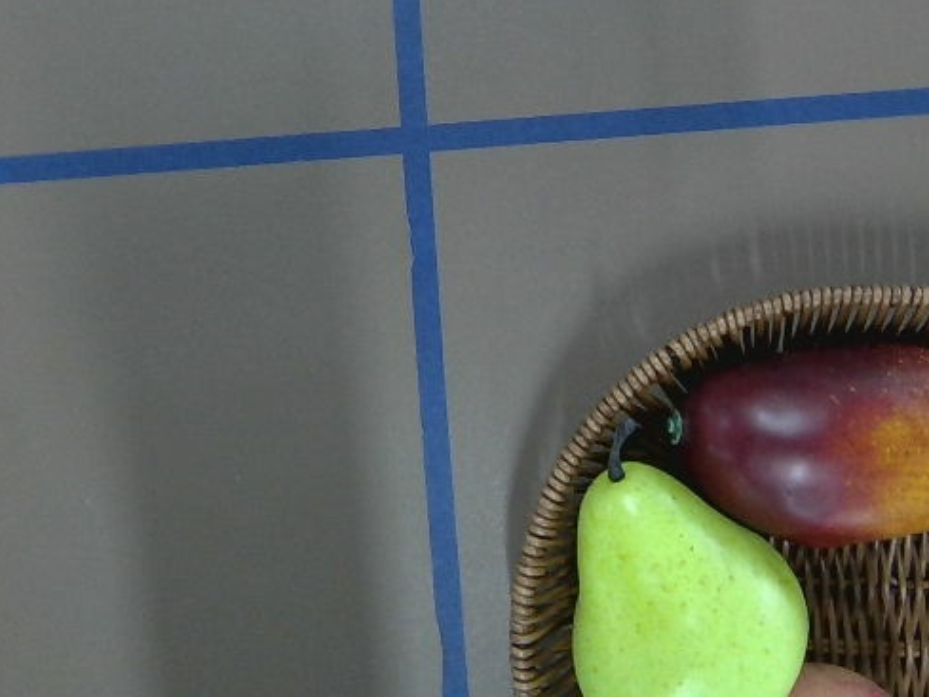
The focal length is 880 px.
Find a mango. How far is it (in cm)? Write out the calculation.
Location: (857, 439)
Opposite edges: (848, 348), (874, 540)
Size in the image = sqrt((874 - 848)^2 + (540 - 348)^2) = 194 px
Real size: about 6.0 cm
Depth = focal length * real size / size in the image = 880 * 6.0 / 194 = 27.2 cm
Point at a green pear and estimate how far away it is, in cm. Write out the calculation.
Location: (679, 591)
Opposite edges: (576, 555), (779, 555)
Size in the image = 779 - 576 = 203 px
Real size: about 6.4 cm
Depth = focal length * real size / size in the image = 880 * 6.4 / 203 = 27.7 cm
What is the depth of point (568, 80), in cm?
32.8
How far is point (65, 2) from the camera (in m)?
0.326
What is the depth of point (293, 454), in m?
0.331
